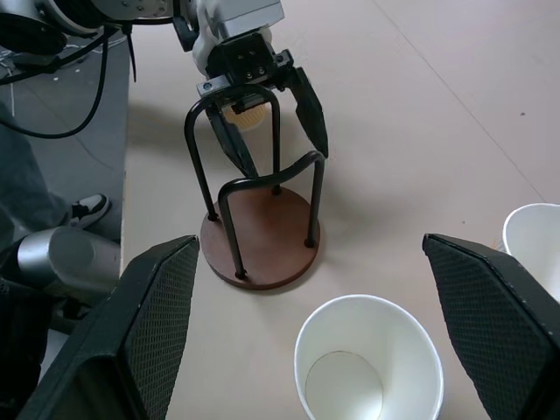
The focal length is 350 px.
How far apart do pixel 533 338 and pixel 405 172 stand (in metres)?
0.309

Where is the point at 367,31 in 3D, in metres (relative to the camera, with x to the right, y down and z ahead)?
(0.133, -0.266, 0.503)

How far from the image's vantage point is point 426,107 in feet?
1.338

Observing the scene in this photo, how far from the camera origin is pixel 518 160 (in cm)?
35.8

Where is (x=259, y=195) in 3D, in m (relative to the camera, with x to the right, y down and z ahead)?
(-0.016, -0.017, 0.326)

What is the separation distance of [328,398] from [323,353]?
2.9cm

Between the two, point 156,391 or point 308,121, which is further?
point 308,121

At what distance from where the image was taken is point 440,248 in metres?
0.095

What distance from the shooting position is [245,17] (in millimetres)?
202

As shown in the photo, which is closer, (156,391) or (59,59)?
(156,391)

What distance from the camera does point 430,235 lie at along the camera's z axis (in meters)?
0.103

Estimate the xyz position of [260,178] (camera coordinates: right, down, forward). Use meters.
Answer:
(-0.008, -0.018, 0.186)

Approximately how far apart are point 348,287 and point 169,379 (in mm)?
225

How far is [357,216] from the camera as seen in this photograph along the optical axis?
1.055 ft

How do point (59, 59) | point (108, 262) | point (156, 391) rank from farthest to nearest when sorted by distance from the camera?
point (108, 262)
point (59, 59)
point (156, 391)

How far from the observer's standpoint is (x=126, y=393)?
0.060 m

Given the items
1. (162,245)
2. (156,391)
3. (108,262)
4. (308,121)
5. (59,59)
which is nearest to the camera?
(156,391)

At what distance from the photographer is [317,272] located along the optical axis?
0.290 metres

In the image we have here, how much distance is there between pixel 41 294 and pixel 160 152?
0.207 metres

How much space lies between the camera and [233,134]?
0.257 metres

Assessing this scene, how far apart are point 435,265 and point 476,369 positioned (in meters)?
0.029

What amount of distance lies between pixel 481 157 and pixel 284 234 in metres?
0.227
